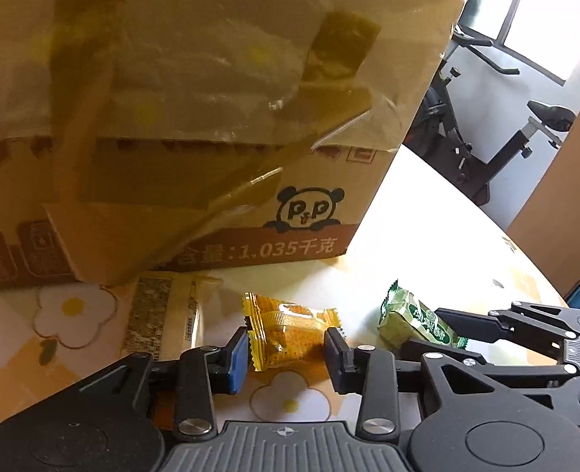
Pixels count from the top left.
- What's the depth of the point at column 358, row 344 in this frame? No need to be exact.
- Approx. 18 cm
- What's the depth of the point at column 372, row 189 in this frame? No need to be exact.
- Approx. 20 cm
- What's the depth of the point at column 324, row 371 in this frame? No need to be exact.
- Approx. 16 cm
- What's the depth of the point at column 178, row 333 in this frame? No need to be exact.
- Approx. 13 cm
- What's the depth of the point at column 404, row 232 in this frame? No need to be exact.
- Approx. 30 cm
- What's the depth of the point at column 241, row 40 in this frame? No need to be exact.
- Approx. 10 cm
